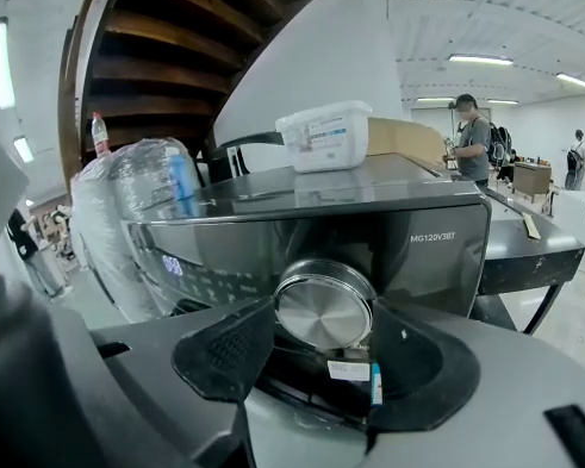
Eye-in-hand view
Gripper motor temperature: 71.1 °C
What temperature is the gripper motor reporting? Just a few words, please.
71.1 °C
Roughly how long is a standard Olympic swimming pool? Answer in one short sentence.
An Olympic swimming pool is 50 metres long.
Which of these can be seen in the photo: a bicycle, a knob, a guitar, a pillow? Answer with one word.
Knob
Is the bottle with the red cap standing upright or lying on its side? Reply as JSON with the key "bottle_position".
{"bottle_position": "upright"}
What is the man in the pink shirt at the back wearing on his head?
A dark cap, but his shirt is grey.
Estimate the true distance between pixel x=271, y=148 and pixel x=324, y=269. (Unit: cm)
115.4
